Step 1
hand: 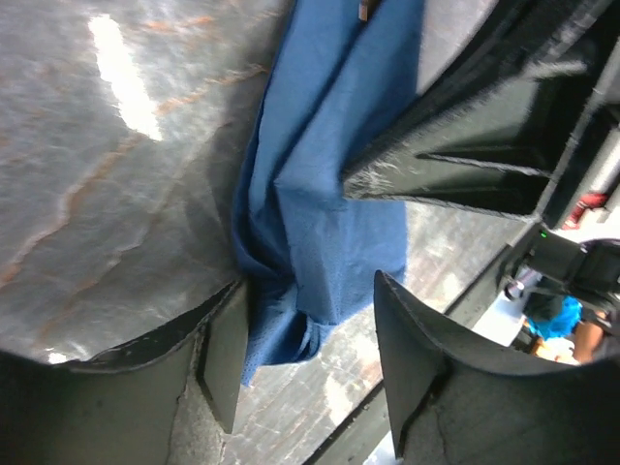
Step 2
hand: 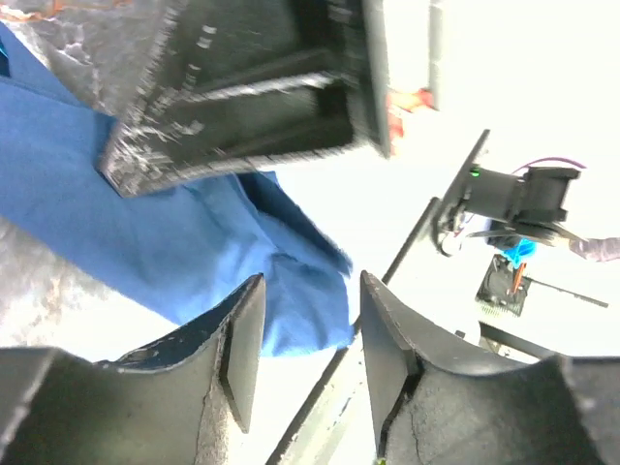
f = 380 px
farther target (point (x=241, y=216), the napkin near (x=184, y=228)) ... point (x=241, y=216)
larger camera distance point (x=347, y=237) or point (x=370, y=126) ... point (x=347, y=237)
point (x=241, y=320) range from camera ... 9.7cm
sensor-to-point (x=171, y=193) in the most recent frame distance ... 14.4cm
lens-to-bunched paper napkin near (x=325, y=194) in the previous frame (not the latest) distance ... 16.3cm
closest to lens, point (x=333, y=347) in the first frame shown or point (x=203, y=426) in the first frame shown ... point (x=203, y=426) in the first frame shown
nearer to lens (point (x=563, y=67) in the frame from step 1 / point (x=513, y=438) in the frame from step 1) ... point (x=513, y=438) in the frame from step 1
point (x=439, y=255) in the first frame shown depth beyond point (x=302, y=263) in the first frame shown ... 16.9cm
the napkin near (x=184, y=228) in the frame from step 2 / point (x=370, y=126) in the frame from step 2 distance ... 8.9cm
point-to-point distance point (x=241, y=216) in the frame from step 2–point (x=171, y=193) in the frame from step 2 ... 3.9cm
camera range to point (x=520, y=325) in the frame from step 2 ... 346.3cm
